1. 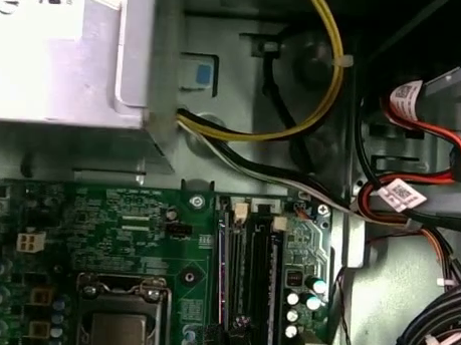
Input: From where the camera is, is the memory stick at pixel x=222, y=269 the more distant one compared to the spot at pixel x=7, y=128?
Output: Yes
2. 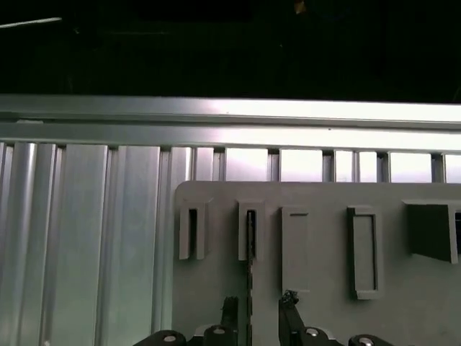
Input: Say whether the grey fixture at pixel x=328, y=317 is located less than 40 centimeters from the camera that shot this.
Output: Yes
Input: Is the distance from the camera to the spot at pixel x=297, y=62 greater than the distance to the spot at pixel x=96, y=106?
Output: Yes
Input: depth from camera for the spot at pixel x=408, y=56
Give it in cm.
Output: 87.8
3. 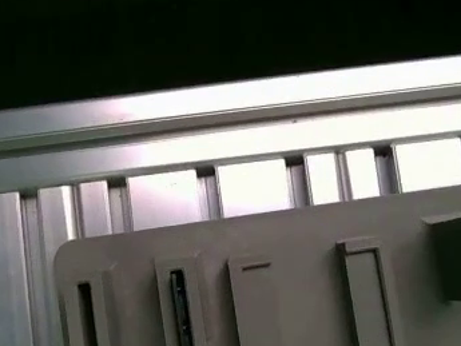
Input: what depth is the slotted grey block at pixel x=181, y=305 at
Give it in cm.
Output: 19.5
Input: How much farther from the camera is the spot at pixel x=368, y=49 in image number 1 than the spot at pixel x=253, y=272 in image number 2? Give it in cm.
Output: 5.5
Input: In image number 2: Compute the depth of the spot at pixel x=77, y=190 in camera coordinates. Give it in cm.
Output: 20.2
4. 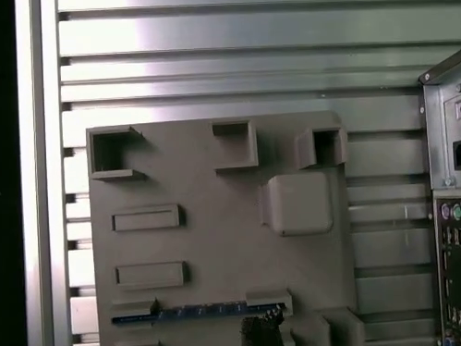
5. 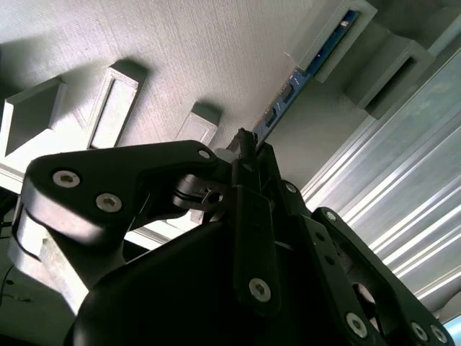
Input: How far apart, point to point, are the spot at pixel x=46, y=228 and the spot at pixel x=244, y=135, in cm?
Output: 9.9
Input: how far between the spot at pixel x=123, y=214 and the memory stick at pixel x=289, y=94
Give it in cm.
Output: 10.6
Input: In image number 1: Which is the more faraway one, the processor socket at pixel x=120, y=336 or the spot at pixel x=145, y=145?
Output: processor socket at pixel x=120, y=336
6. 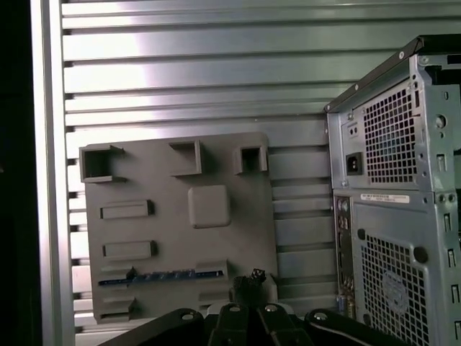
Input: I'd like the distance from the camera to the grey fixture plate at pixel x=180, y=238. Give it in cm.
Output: 33.2
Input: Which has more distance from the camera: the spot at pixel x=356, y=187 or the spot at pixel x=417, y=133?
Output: spot at pixel x=356, y=187
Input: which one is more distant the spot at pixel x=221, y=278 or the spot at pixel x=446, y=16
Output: spot at pixel x=446, y=16
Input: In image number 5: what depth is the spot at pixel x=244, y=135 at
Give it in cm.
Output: 14.7
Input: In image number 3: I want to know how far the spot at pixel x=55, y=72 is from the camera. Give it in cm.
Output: 95.4
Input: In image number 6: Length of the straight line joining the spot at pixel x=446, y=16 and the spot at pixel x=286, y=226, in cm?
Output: 33.7
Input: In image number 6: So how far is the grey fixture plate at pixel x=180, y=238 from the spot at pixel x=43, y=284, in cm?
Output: 16.9
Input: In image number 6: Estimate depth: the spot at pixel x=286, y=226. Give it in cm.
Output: 34.4
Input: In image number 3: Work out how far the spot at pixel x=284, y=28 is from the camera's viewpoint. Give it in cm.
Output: 101.2
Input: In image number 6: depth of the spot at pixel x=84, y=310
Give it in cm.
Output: 33.3
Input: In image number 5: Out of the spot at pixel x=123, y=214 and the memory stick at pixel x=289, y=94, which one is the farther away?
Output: memory stick at pixel x=289, y=94
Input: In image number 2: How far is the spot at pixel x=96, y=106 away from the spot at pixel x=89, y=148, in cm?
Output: 3.1
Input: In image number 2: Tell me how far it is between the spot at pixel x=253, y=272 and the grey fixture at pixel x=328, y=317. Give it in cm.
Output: 6.0
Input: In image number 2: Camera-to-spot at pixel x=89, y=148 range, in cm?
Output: 20.4
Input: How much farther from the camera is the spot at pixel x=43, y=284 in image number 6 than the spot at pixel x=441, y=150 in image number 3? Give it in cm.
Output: 8.7
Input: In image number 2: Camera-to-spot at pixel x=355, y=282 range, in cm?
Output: 18.4
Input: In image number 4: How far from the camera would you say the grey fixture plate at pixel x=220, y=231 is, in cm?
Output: 30.5
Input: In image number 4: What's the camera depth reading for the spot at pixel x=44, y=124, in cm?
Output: 31.8
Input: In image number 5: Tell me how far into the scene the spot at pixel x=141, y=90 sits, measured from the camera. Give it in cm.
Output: 16.0
